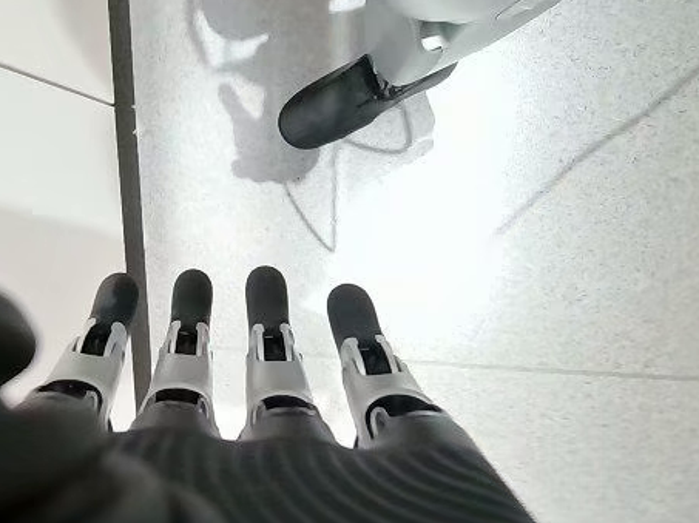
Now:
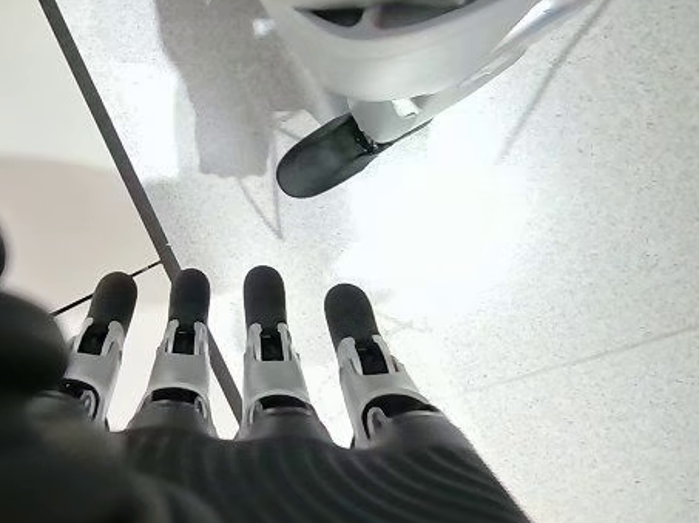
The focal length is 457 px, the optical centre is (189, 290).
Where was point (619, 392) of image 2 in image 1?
[489, 408]
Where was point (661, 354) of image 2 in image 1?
[543, 386]
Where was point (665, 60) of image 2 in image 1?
[673, 102]
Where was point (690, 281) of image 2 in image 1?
[600, 327]
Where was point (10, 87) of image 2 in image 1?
out of view
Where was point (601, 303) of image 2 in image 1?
[510, 317]
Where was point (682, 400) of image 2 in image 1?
[544, 437]
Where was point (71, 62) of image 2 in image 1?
out of view
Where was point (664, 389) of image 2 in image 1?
[531, 420]
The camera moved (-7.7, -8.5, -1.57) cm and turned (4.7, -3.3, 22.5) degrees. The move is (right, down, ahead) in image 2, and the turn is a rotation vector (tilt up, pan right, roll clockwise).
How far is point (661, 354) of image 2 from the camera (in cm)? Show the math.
In image 1: (543, 386)
Lens distortion: too large to triangulate
Estimated depth ≈ 47.3 cm
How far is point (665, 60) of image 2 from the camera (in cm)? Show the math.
In image 1: (673, 102)
Lens distortion: too large to triangulate
Estimated depth ≈ 41.9 cm
